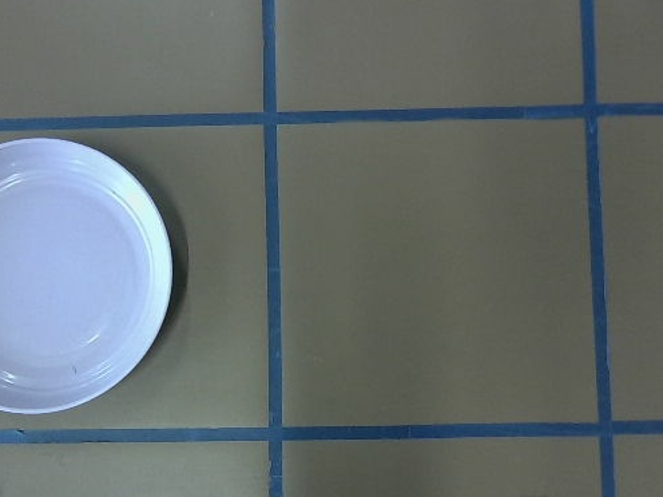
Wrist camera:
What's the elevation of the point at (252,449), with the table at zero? 0.0 cm
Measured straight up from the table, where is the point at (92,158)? 1.9 cm
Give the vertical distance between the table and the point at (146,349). 2.1 cm
